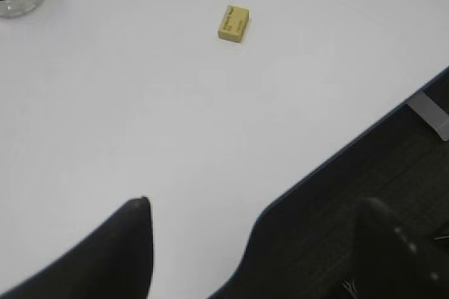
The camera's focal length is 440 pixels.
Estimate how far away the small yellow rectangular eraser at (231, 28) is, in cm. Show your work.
True size ~ 3.3 cm
Edges: (228, 40), (239, 7)
Size in the image = sqrt((239 - 228)**2 + (40 - 7)**2) = 35 px
Depth = focal length * true size / size in the image = 440 * 3.3 / 35 = 41.5 cm
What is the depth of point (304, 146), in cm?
35.6
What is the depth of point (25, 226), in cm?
32.0
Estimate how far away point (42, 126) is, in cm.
35.8
